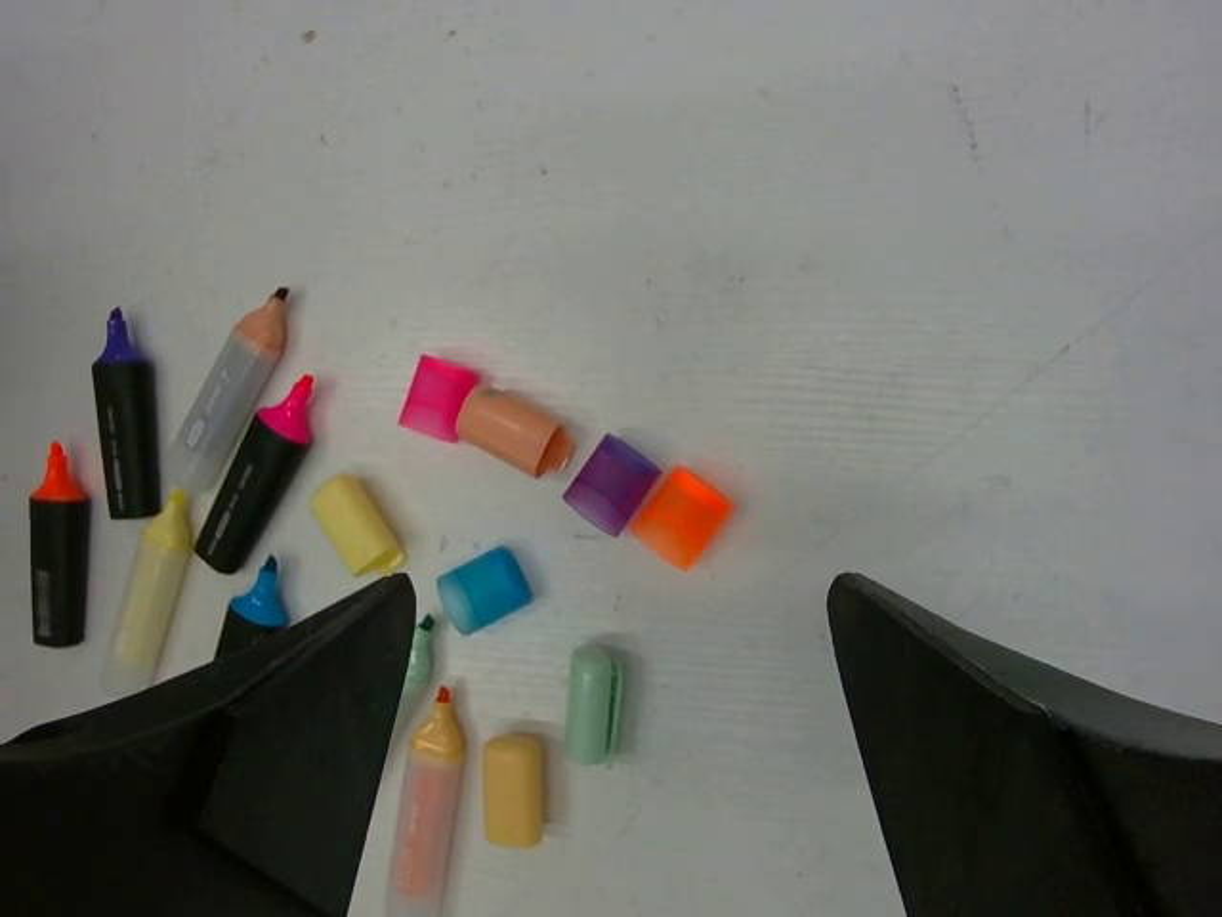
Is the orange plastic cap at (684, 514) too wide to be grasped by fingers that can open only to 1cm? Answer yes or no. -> yes
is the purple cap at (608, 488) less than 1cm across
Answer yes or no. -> no
